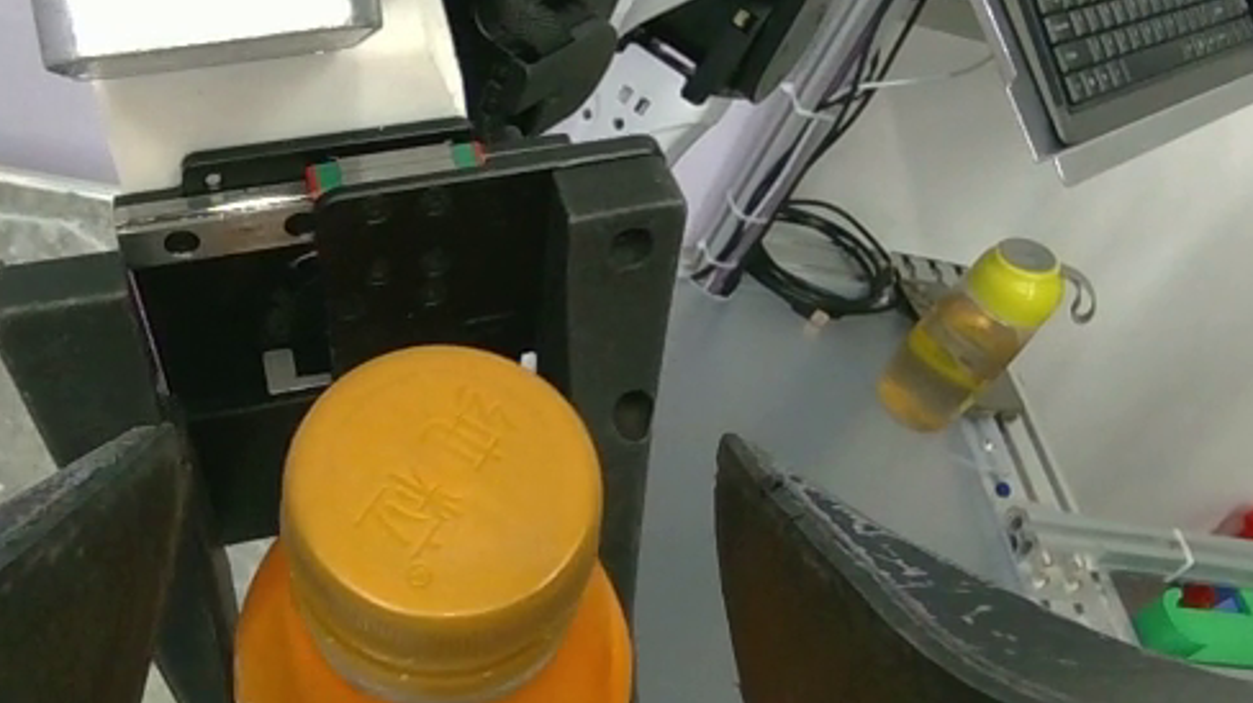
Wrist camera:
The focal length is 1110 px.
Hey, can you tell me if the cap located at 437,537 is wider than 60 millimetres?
no

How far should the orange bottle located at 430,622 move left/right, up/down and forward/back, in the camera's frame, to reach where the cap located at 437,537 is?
right: 1 millimetre, up: 9 millimetres, forward: 5 millimetres

